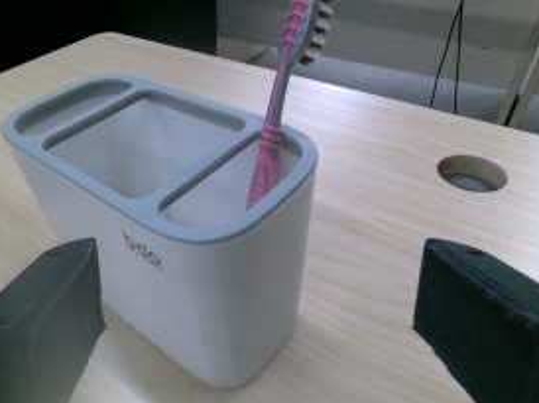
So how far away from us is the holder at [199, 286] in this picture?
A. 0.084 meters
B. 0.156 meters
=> B.
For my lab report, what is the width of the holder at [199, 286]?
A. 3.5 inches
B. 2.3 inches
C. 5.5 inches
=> C.
